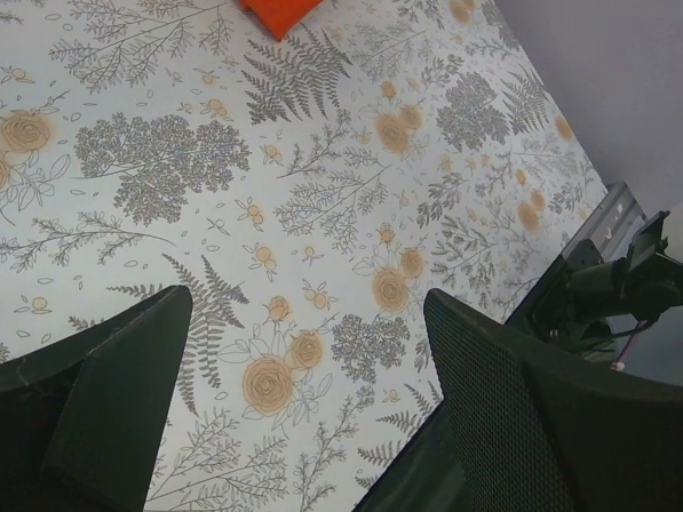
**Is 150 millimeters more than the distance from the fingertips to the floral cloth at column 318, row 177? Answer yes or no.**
No

